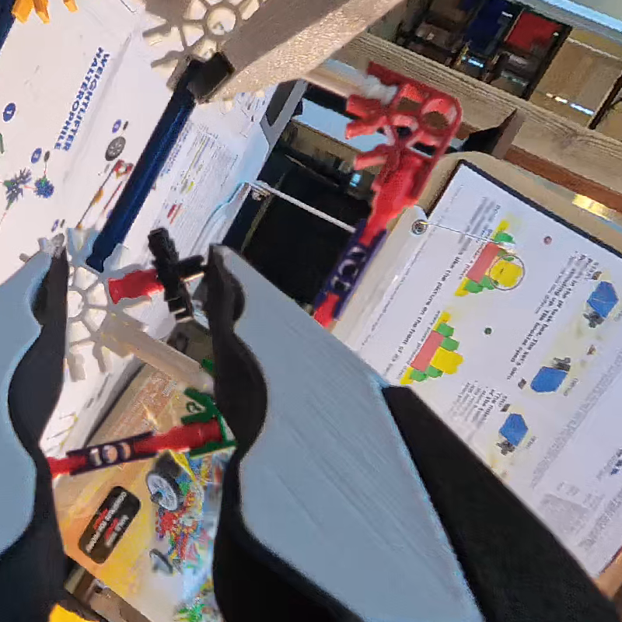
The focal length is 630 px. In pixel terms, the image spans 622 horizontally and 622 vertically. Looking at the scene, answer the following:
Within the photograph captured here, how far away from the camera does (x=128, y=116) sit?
0.963 feet

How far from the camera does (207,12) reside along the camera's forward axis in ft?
0.470

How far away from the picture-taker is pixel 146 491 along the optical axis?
0.578 m

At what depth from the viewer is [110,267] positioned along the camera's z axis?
0.467ft

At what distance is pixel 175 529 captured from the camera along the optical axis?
576mm

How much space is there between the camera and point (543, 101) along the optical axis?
5023 millimetres

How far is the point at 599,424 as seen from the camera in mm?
669

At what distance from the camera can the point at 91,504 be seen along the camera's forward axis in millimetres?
556
